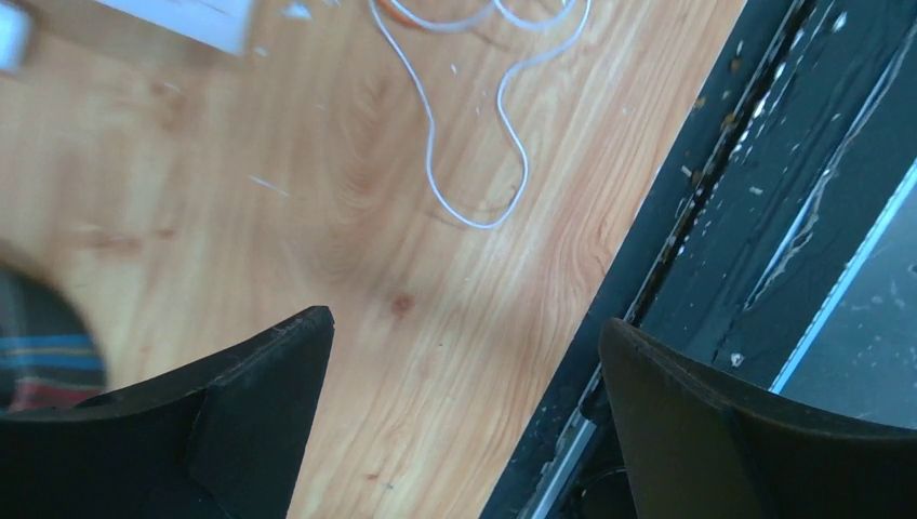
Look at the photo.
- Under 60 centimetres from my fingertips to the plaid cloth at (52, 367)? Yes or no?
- yes
